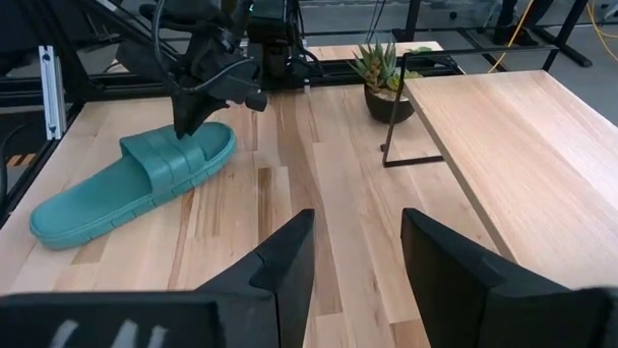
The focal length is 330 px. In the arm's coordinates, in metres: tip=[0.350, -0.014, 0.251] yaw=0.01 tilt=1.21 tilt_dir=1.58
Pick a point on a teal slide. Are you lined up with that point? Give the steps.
Teal slide: at (166, 164)
Spot straight below the gripper: below the picture
Error right in the picture ≈ -0.219 m
Error up in the picture ≈ 0.241 m
Picture right, in the arm's axes = (cos(yaw), sin(yaw)) = (cos(0.01), sin(0.01)) = (1.000, 0.010)
Picture up, in the arm's axes = (-sin(yaw), cos(yaw)) = (-0.010, 1.000)
Move = error right * picture right + error up * picture up = -0.219 * (1.000, 0.010) + 0.241 * (-0.010, 1.000) = (-0.221, 0.239) m
New position = tip + move = (0.350, -0.014) + (-0.221, 0.239) = (0.129, 0.225) m
Distance to move = sqrt((-0.221)^2 + 0.239^2) = 0.326 m
Lined up (within 0.02 m)? 0.326 >= 0.02, so no
